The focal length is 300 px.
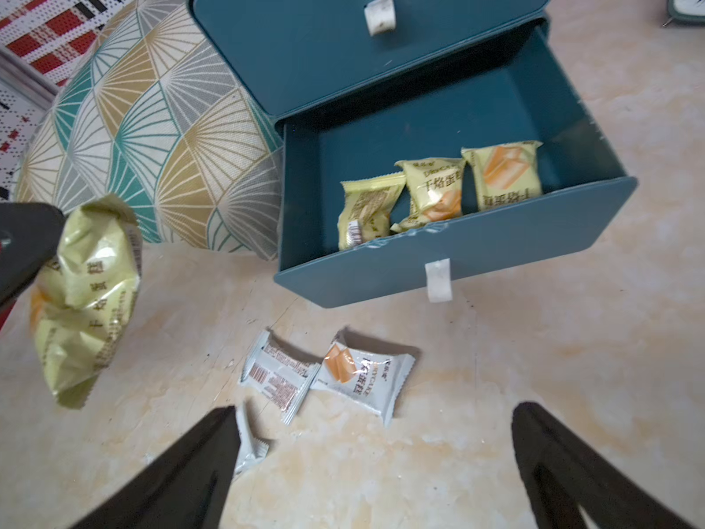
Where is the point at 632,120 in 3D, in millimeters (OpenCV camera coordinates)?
(277, -132, 272)

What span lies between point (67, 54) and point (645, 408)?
974 mm

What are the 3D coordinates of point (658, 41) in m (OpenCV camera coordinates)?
(0.331, -0.225, 0.294)

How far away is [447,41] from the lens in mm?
179

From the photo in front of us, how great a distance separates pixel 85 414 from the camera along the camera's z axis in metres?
0.386

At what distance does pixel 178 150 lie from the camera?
29.3cm

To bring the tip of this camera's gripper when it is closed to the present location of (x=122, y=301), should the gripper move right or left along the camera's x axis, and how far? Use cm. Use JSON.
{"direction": "left", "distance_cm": 10.1}

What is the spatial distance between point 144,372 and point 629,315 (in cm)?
49.9

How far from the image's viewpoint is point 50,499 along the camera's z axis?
0.353 meters

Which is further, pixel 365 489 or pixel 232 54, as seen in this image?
pixel 365 489

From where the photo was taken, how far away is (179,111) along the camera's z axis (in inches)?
11.85

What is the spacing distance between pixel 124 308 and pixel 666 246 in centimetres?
36.0

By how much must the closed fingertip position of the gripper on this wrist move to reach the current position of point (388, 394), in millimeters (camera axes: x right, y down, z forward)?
(24, 51, 149)

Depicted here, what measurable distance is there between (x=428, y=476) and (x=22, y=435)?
52.0 cm

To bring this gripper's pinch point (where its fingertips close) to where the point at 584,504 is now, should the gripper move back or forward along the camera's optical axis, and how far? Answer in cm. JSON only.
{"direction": "back", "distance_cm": 3.2}

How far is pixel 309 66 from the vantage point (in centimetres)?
18.8

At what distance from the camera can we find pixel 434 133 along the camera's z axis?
249 millimetres

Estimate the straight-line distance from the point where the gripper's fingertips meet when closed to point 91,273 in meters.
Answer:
0.124

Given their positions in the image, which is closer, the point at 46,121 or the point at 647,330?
the point at 647,330

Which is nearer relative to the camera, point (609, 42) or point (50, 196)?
point (609, 42)

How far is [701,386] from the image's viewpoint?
0.605 ft

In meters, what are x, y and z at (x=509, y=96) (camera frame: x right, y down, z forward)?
(0.130, -0.129, 0.234)

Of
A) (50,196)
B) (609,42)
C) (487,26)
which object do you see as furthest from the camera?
(50,196)

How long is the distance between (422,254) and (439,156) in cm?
11.3

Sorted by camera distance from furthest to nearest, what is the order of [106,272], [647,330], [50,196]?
1. [50,196]
2. [647,330]
3. [106,272]

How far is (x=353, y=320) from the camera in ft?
0.987
